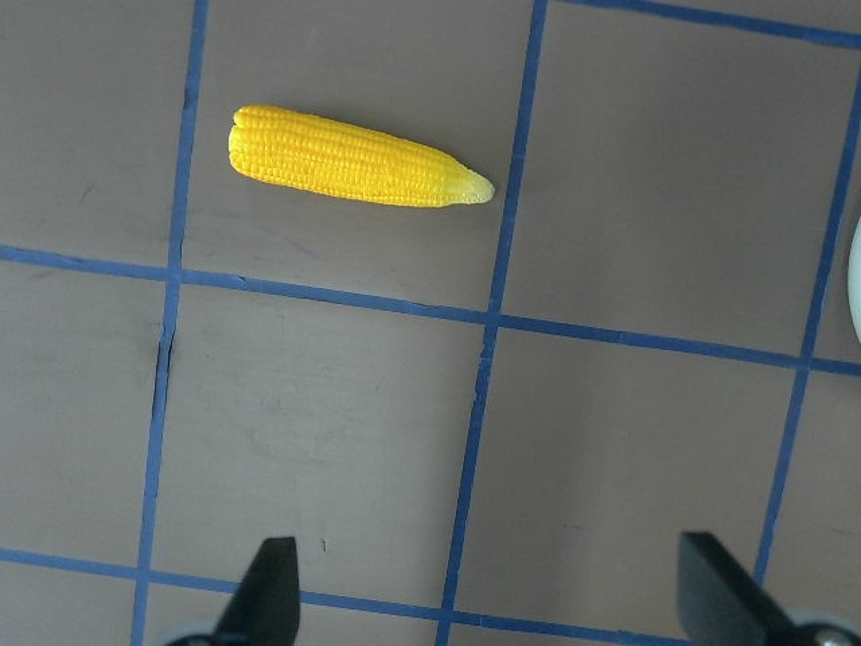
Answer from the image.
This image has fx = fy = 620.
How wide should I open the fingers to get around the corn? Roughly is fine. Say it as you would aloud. forty-seven millimetres
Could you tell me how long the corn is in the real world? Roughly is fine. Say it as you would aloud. one hundred eighty-three millimetres
